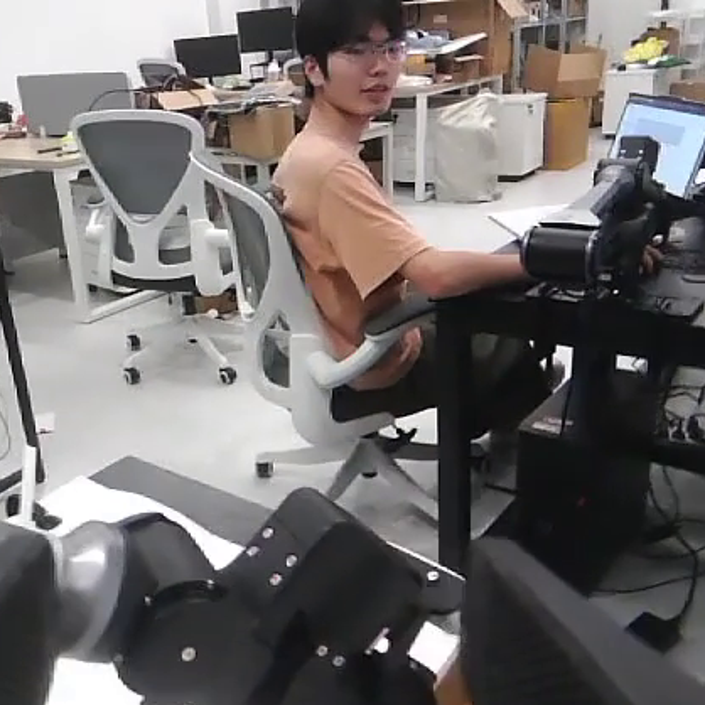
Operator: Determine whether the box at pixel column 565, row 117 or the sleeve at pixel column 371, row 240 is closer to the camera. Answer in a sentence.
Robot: It's the sleeve.
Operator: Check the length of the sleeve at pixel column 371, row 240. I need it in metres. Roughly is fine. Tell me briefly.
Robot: Looks like 0.2 m.
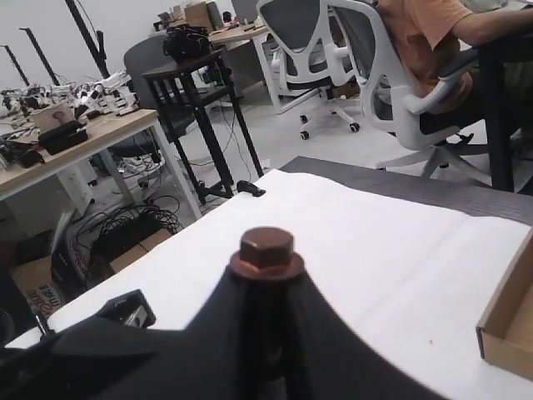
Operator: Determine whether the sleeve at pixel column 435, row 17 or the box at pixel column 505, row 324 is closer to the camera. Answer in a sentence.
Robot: It's the box.
